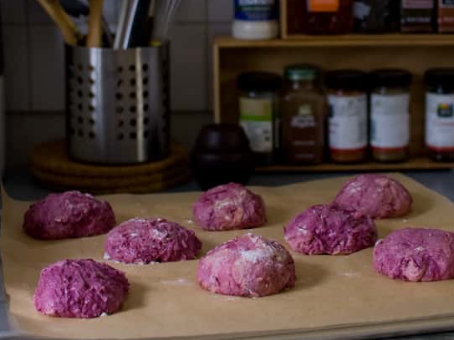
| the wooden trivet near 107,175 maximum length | 0.18 m. |
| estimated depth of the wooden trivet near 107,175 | 1.82 m. |
